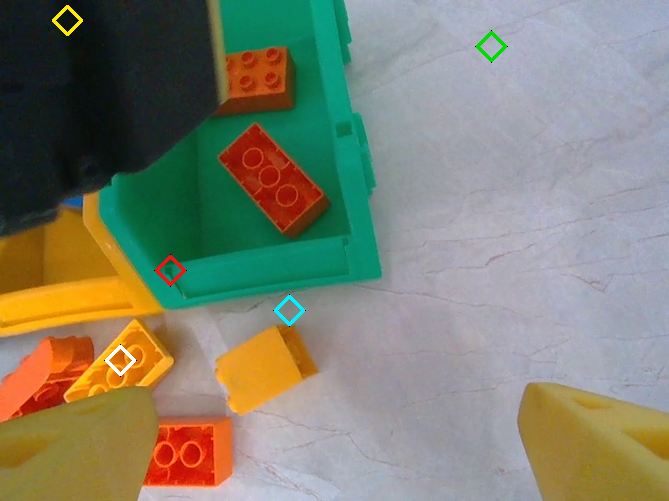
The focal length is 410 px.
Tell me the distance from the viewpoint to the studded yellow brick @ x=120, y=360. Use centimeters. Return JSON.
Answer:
{"answer_cm": 24.0}
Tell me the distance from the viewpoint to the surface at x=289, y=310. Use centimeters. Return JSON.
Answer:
{"answer_cm": 24.1}
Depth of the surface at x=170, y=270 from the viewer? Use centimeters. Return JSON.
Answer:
{"answer_cm": 20.8}
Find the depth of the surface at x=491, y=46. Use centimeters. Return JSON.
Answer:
{"answer_cm": 24.3}
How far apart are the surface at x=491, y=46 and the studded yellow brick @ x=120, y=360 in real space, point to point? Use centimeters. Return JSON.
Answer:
{"answer_cm": 28.8}
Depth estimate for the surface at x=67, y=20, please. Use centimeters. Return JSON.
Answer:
{"answer_cm": 6.9}
